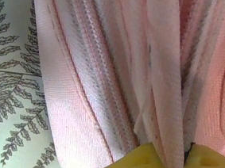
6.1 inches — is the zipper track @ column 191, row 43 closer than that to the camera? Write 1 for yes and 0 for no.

1

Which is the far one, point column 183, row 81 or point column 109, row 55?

Point column 109, row 55

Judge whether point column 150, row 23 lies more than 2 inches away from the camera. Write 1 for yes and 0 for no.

1

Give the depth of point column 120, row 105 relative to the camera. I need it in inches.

4.5 inches

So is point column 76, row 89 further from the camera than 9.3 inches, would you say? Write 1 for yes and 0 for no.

0

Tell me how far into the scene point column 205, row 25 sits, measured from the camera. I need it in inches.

2.9 inches

